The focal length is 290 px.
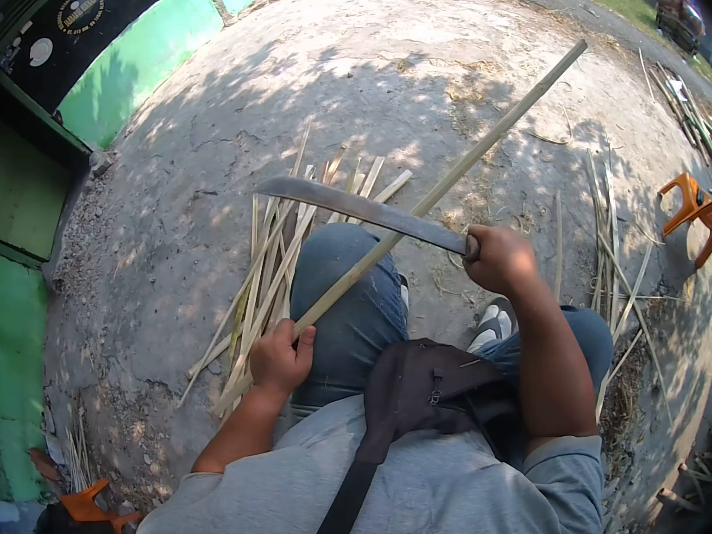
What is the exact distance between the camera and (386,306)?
42.6cm

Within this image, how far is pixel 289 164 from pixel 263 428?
877 millimetres

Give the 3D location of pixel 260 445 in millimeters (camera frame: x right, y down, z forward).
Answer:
(-133, 252, 328)

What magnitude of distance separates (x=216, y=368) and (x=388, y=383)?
0.679 m

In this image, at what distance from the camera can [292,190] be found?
0.331 metres

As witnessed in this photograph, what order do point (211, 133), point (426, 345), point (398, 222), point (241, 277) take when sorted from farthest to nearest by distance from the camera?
point (211, 133) → point (241, 277) → point (426, 345) → point (398, 222)

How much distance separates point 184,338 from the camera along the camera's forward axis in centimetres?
79.9

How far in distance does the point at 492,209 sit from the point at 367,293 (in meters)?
0.638

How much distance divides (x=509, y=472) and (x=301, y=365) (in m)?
0.320

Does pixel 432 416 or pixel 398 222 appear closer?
pixel 432 416

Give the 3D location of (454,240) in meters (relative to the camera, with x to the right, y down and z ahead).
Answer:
(0.133, -0.036, 0.371)

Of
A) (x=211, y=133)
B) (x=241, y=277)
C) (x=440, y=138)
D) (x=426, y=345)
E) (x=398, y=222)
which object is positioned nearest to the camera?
(x=398, y=222)

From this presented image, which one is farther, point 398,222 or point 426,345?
point 426,345

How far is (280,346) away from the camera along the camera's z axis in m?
0.389

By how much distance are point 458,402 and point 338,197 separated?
287 mm

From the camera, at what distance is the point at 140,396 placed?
0.764 meters

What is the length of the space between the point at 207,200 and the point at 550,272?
4.004ft

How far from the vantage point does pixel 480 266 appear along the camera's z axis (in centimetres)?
35.8

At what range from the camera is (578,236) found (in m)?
0.755

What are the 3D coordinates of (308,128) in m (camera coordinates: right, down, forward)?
(-0.178, -0.528, 0.981)

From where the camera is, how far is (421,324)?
30.59 inches

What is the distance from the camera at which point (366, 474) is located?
19.9 cm
